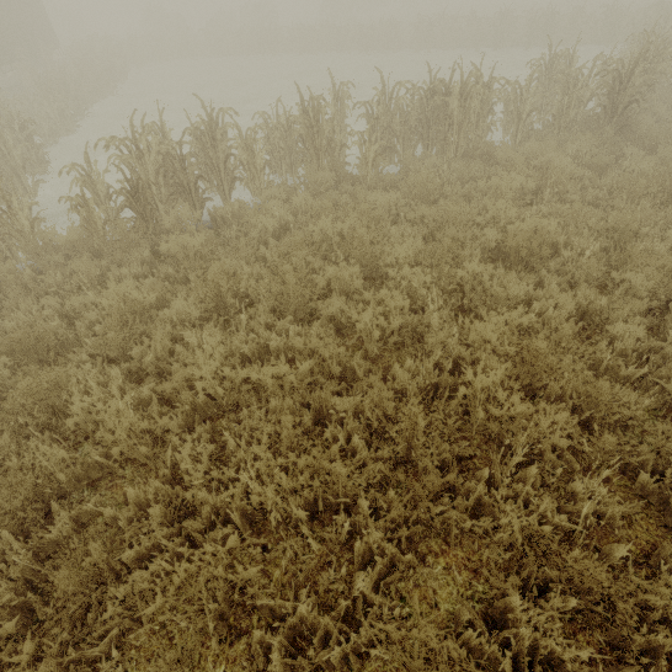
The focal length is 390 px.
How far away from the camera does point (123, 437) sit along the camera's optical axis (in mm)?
3218

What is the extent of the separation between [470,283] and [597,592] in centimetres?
319

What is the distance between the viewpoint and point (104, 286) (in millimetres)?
5860

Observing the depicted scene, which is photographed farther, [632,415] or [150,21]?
[150,21]

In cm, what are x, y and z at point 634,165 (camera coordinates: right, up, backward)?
(514, 295, -677)

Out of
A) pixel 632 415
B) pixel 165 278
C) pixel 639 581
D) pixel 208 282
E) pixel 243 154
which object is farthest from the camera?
pixel 243 154

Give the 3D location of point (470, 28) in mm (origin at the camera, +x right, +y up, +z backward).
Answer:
(7858, 17974, -22379)

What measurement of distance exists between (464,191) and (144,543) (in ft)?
22.9

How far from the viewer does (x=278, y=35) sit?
28.3 metres

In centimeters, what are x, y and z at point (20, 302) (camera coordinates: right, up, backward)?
(-403, 44, -493)

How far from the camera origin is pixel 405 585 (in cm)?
283

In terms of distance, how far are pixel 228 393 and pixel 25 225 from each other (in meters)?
4.75

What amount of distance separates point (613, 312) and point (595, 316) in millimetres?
195

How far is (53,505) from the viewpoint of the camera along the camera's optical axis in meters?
3.10

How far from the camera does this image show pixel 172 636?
2674mm

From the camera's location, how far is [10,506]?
9.97 feet

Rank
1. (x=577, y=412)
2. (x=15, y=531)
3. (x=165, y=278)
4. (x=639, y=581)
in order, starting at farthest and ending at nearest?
(x=165, y=278) > (x=577, y=412) > (x=15, y=531) > (x=639, y=581)

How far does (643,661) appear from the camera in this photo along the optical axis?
2.39 meters

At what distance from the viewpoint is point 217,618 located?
2566 millimetres

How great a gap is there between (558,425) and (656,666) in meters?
1.43

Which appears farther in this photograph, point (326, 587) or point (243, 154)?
point (243, 154)
